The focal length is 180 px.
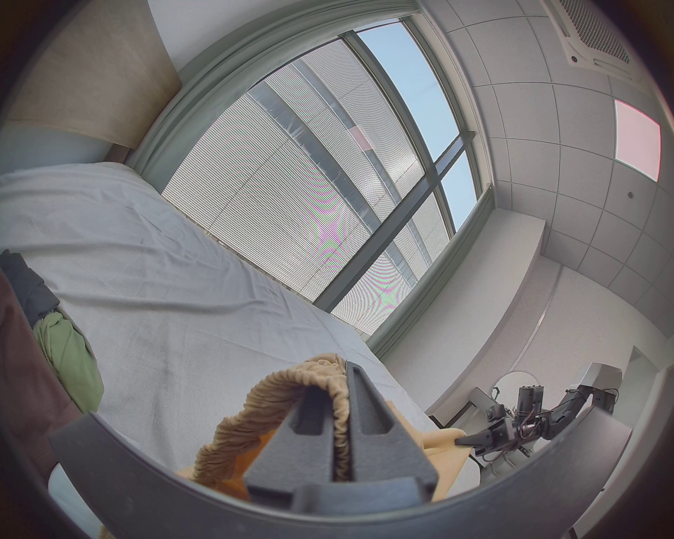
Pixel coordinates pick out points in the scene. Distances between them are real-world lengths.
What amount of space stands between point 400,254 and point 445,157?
1.173 metres

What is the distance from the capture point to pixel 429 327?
73.53 inches

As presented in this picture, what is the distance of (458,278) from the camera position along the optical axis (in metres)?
1.947

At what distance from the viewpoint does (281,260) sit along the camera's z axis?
1234 mm

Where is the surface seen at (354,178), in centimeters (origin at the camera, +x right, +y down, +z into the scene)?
(13.9, -68.2, 125.7)

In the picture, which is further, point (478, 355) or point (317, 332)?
point (478, 355)

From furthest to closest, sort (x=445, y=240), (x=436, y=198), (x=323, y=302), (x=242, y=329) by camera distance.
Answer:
(x=445, y=240), (x=436, y=198), (x=323, y=302), (x=242, y=329)

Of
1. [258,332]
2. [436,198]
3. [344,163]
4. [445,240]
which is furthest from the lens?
[445,240]

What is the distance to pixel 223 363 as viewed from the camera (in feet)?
1.035

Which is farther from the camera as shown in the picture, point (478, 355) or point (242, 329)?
point (478, 355)

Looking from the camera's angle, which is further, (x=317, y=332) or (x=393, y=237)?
(x=393, y=237)

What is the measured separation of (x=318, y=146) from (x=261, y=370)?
1.243 meters

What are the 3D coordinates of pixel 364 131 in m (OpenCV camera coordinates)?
(0.214, -1.026, 1.135)

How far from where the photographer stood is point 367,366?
0.964 metres

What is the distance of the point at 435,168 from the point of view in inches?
58.81

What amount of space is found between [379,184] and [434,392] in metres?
2.014

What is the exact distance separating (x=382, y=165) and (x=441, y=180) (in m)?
0.676

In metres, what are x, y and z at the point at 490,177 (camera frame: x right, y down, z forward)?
(1.997, -1.191, 1.725)

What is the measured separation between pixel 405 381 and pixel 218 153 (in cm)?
246.0

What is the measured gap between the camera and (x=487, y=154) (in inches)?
59.18

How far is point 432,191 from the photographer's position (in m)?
1.499

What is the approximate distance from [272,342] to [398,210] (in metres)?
1.462

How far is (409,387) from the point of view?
1.610 metres
